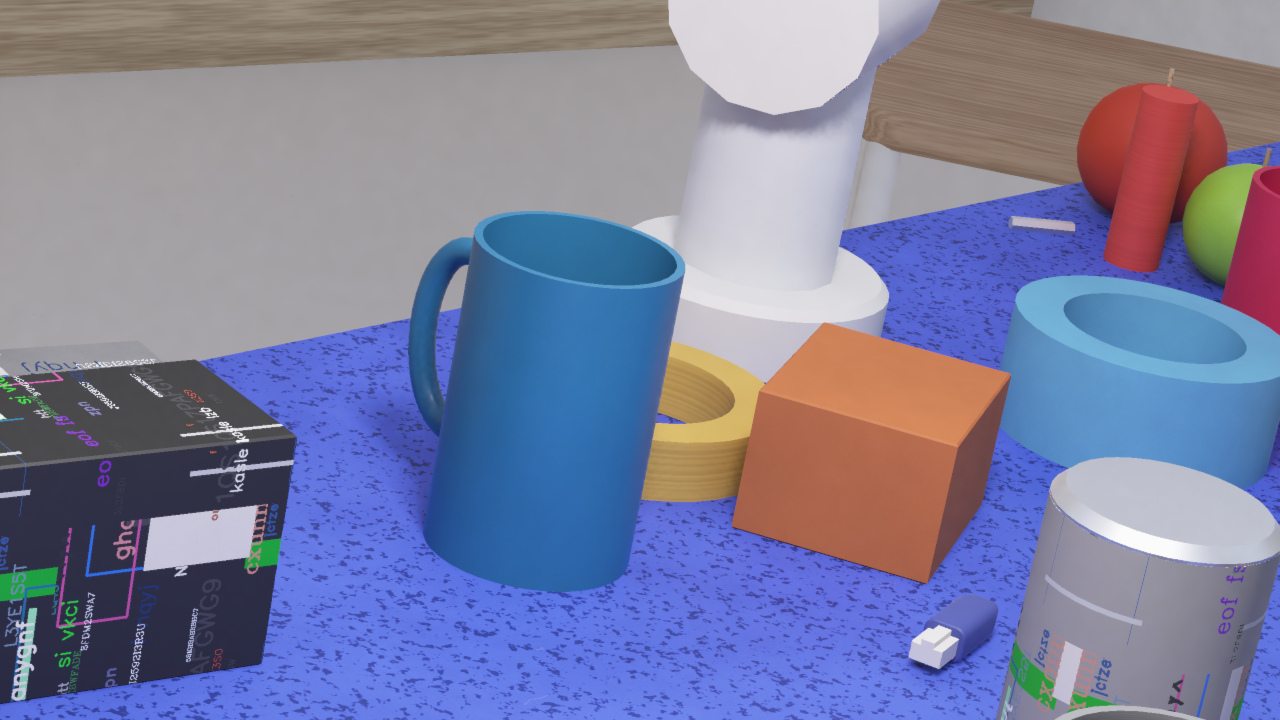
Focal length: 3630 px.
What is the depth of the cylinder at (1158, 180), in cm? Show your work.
Physical size ≈ 2.6 cm
Opposite edges: (1123, 172), (1178, 185)
Size in the image = √((1178 - 1123)² + (185 - 172)²) = 57 px
Depth = focal length × physical size / size in the image = 3630 × 2.6 / 57 = 165.6 cm
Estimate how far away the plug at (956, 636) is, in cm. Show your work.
Physical size ≈ 1.7 cm
Opposite edges: (938, 613), (969, 652)
Size in the image = √((969 - 938)² + (652 - 613)²) = 50 px
Depth = focal length × physical size / size in the image = 3630 × 1.7 / 50 = 123.4 cm
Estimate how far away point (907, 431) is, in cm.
129.8
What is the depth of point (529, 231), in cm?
127.1
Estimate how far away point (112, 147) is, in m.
3.931
